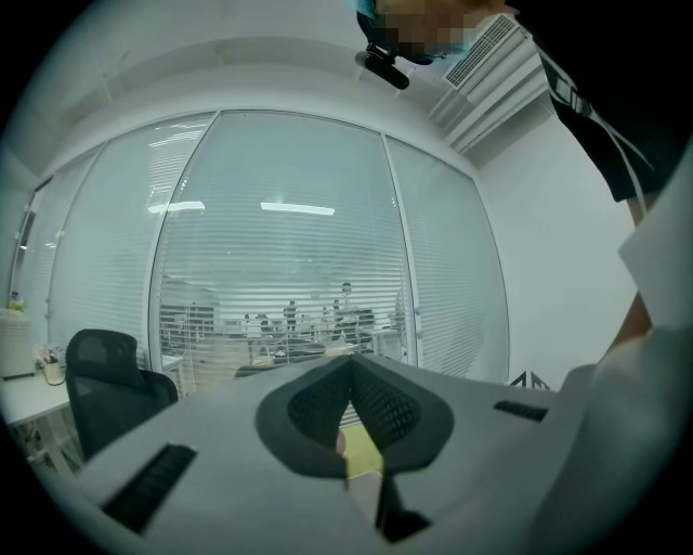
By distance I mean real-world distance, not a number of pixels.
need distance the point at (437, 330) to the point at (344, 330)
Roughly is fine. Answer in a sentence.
The real-world distance between the point at (437, 330) and the point at (344, 330) is approximately 0.46 meters.
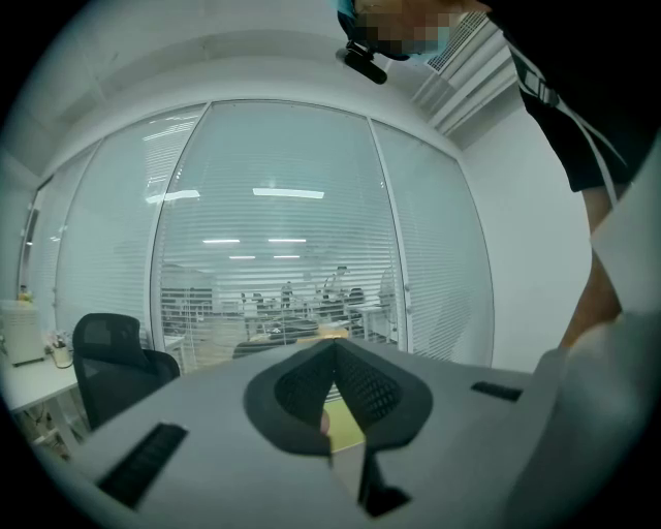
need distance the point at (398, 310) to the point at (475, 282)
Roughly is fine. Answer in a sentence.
The real-world distance between the point at (398, 310) and the point at (475, 282) is approximately 0.72 meters.
